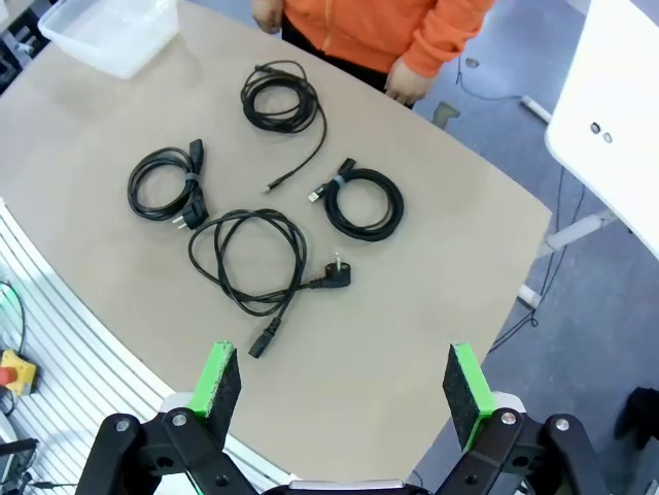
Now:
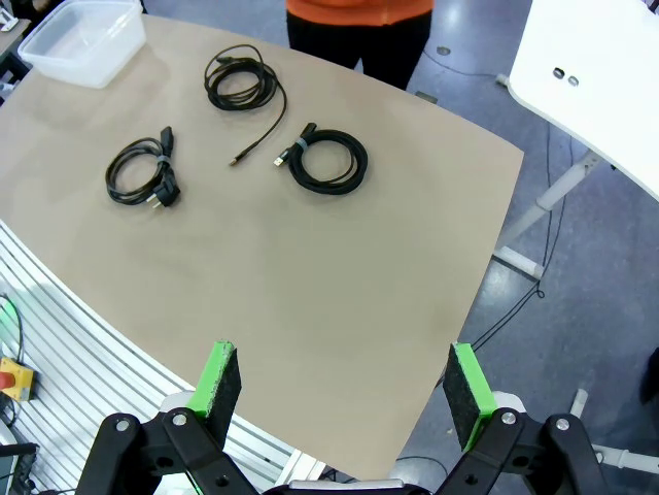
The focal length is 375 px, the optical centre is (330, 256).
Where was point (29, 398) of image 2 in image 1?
[30, 392]
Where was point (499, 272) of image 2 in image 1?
hidden
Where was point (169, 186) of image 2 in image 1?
[197, 209]
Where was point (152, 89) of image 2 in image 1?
[183, 89]
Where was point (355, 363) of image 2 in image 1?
[369, 409]
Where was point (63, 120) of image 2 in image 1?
[82, 108]
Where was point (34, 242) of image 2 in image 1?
[45, 242]
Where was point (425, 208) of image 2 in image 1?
[453, 264]
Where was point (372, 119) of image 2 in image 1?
[411, 160]
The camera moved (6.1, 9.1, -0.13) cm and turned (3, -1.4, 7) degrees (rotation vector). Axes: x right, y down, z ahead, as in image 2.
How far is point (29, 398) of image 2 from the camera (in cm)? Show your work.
Match in image 1: (30, 392)
Lens distortion: too large to triangulate
Estimated depth ≈ 59.1 cm
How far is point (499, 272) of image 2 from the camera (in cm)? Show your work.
Match in image 1: hidden, so can't triangulate
Estimated depth ≈ 143.8 cm
